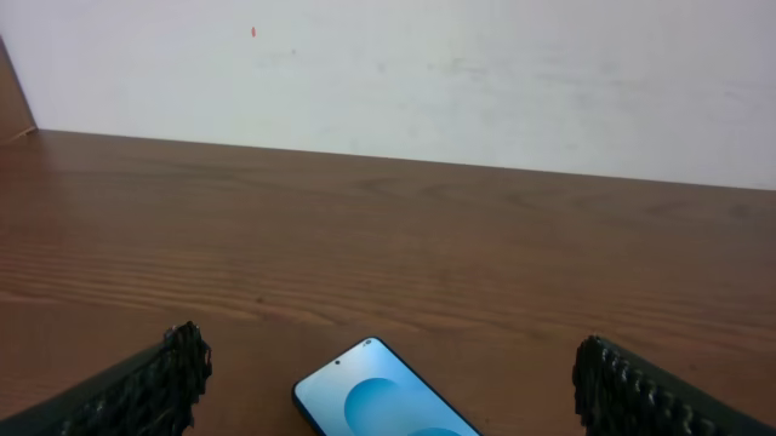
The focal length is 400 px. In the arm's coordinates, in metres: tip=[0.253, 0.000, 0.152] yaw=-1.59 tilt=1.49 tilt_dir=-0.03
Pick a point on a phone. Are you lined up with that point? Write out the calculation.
Phone: at (365, 397)
Where the gripper would land if lowered straight down: below the image
Offset right in the image ≈ -0.004 m
Offset up in the image ≈ 0.094 m
Image right, in the arm's axes = (cos(yaw), sin(yaw)) = (cos(-1.59), sin(-1.59)) = (-0.019, -1.000)
Image up, in the arm's axes = (-sin(yaw), cos(yaw)) = (1.000, -0.019)
Move = offset right × image right + offset up × image up = -0.004 × (-0.019, -1.000) + 0.094 × (1.000, -0.019) = (0.094, 0.002) m
New position = tip + move = (0.253, 0.000) + (0.094, 0.002) = (0.347, 0.002) m
Distance to move = √(0.094² + 0.002²) = 0.094 m
Lined up (within 0.02 m)? 0.094 ≥ 0.02, so no
